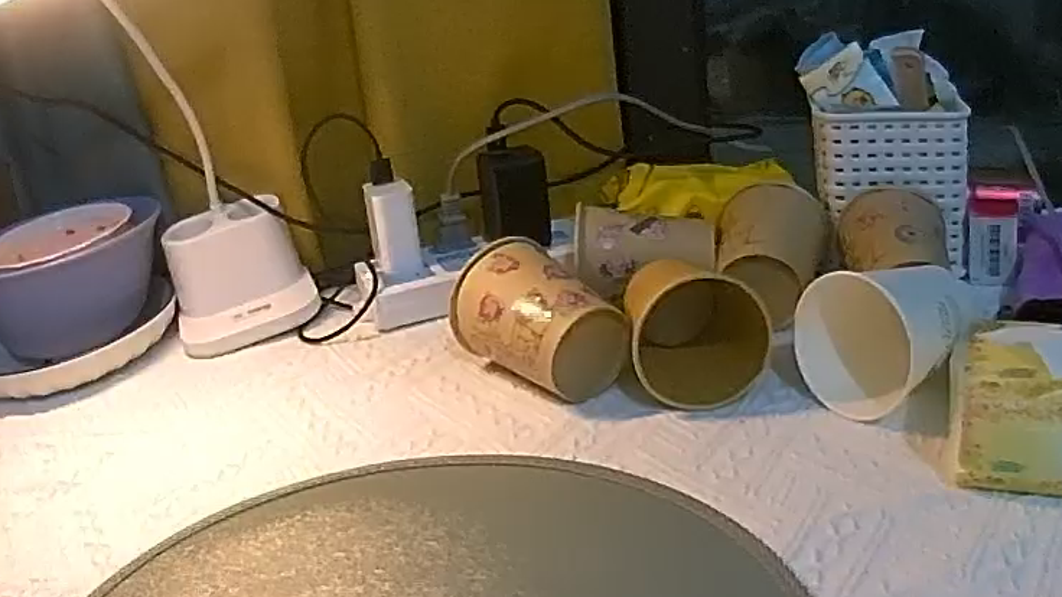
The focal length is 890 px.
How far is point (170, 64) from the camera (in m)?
0.525
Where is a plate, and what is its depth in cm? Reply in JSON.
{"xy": [75, 375], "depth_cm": 51.3}
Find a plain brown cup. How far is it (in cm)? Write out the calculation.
Position in the image: (696, 330)
Endpoints: (632, 336), (771, 336)
Size in pixels = 771 - 632 = 139 px
Physical size ≈ 7.2 cm
Distance from the camera = focal length · physical size / size in pixels = 890 · 7.2 / 139 = 46.1 cm
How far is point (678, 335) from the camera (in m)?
0.462
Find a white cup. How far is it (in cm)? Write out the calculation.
Position in the image: (870, 338)
Endpoints: (827, 274), (929, 378)
Size in pixels = √((929 - 827)² + (378 - 274)²) = 146 px
Physical size ≈ 6.9 cm
Distance from the camera = focal length · physical size / size in pixels = 890 · 6.9 / 146 = 42.1 cm
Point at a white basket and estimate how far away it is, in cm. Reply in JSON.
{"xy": [889, 156], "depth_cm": 51.6}
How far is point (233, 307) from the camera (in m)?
0.587
